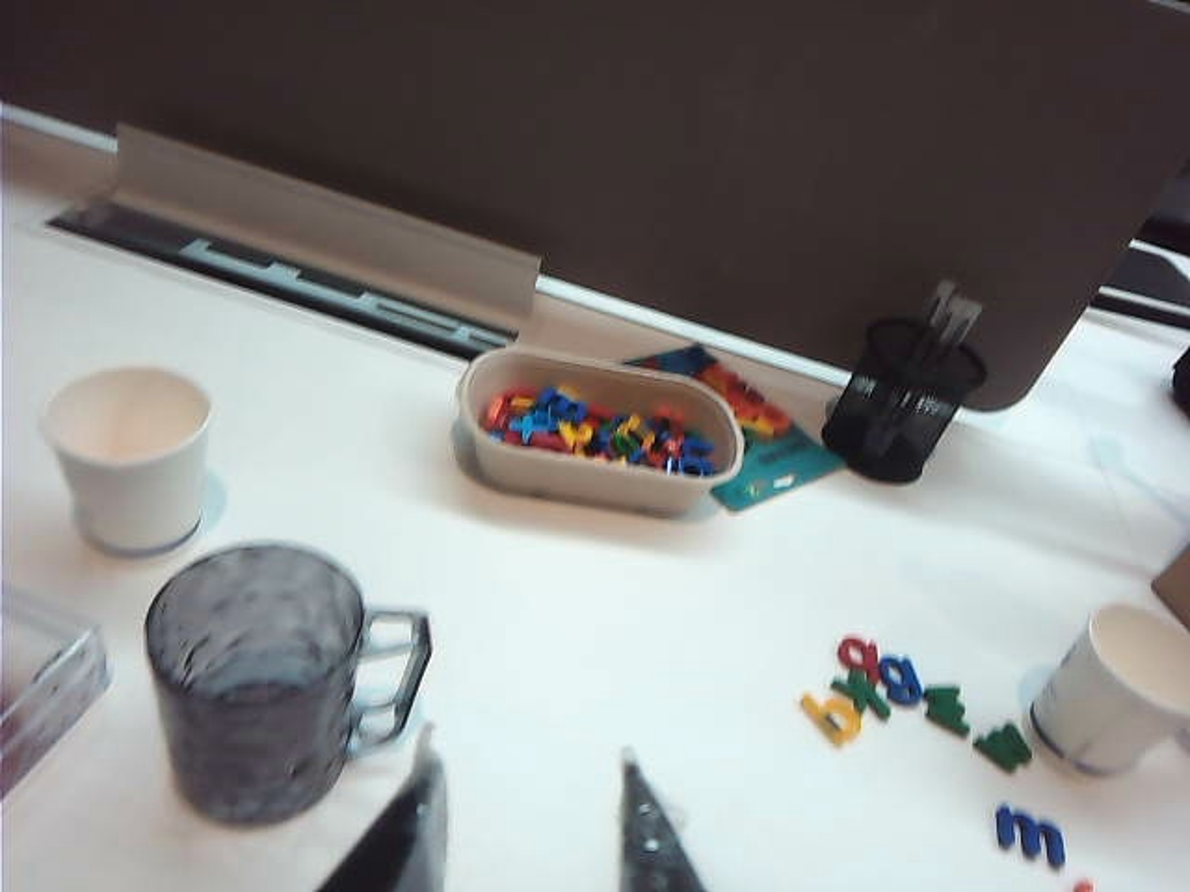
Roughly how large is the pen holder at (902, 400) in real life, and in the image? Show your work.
Real size ≈ 11.3 cm
Edges: (862, 472), (933, 341)
Size in pixels = √((933 − 862)² + (472 − 341)²) = 149 px
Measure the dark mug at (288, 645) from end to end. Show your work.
Real size ≈ 11.5 cm
Edges: (267, 541), (320, 802)
Size in pixels = √((320 − 267)² + (802 − 541)²) = 266 px
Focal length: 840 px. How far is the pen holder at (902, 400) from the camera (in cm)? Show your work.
Distance = focal length × real size / size in pixels = 840 × 11.3 / 149 = 63.7 cm
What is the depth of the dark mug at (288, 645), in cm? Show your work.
Distance = focal length × real size / size in pixels = 840 × 11.5 / 266 = 36.3 cm
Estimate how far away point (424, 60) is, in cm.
64.3
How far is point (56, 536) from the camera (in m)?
0.44
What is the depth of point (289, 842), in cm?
35.2
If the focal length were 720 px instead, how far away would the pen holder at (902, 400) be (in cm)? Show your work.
Distance = focal length × real size / size in pixels = 720 × 11.3 / 149 = 54.6 cm
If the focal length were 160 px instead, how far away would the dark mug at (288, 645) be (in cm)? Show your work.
Distance = focal length × real size / size in pixels = 160 × 11.5 / 266 = 6.9 cm
